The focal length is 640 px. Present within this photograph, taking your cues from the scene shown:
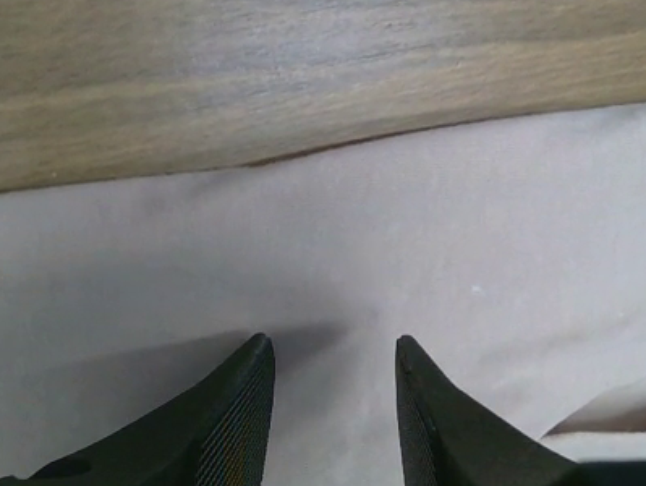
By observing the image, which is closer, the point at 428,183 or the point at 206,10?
the point at 206,10

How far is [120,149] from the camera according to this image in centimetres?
13.3

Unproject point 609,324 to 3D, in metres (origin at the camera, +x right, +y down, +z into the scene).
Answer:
(0.096, 0.027, 0.205)

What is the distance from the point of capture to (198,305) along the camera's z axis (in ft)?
0.47

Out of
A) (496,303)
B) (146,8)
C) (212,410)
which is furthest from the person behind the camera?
(496,303)

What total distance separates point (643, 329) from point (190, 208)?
0.537 feet

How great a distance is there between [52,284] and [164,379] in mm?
33

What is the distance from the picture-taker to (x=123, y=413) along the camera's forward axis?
0.14 metres

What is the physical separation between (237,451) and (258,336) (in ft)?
0.15

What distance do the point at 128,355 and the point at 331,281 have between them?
0.165ft

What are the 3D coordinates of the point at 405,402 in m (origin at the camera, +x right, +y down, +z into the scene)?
(0.015, 0.029, 0.114)

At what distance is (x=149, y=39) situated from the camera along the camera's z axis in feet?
0.43

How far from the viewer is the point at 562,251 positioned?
191 mm

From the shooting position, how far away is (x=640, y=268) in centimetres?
20.6

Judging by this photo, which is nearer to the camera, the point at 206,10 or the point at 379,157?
the point at 206,10

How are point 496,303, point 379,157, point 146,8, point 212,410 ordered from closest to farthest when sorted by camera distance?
point 212,410 < point 146,8 < point 379,157 < point 496,303

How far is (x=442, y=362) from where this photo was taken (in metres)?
0.18

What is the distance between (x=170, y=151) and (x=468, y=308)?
0.306 feet

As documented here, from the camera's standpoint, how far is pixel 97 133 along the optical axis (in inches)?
5.14

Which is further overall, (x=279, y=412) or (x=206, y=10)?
(x=279, y=412)

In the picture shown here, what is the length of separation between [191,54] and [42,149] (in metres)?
0.04

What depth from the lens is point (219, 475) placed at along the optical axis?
9.0cm

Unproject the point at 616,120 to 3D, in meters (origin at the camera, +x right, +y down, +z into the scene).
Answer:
(0.089, -0.037, 0.189)
